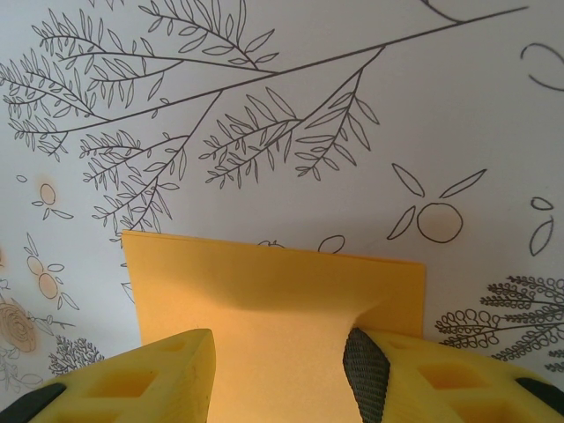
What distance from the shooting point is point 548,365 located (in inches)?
2.88

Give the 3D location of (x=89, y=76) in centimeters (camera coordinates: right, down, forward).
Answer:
(-5.9, -4.1, 10.3)

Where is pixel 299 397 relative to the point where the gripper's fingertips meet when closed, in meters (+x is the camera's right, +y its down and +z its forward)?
(0.003, 0.020, 0.009)

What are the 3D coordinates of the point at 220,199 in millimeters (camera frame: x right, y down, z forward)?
(-18, -3, 96)

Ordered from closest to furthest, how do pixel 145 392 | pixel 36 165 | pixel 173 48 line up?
pixel 145 392 < pixel 173 48 < pixel 36 165

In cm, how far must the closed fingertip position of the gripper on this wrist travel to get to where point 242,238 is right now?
3.1

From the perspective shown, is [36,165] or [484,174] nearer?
[484,174]

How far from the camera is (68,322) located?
14.4cm

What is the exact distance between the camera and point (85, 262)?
0.13 metres

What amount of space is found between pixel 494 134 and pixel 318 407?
86 mm

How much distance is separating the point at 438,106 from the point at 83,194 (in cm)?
11.3

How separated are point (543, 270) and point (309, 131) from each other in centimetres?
5.7

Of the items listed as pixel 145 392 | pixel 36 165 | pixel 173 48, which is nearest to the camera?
pixel 145 392

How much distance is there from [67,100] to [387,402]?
0.410 feet

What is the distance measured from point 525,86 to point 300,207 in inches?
2.05

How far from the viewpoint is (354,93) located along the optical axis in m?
0.07

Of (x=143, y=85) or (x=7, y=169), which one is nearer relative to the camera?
(x=143, y=85)

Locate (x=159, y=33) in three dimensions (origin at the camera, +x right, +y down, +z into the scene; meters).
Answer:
(-0.033, -0.047, 0.090)

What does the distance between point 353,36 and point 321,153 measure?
0.03 m

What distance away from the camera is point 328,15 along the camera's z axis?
73 mm

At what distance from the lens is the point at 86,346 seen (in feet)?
0.47

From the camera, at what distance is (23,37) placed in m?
0.11

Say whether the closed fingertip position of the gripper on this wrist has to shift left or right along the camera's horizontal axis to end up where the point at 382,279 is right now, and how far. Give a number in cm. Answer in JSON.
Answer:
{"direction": "right", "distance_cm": 2.2}

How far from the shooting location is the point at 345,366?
94 millimetres

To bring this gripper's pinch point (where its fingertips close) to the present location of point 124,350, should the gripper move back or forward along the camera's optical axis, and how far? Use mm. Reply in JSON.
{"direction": "forward", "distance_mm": 39}

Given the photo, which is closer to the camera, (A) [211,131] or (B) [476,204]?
(B) [476,204]

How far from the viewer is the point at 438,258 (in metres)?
0.08
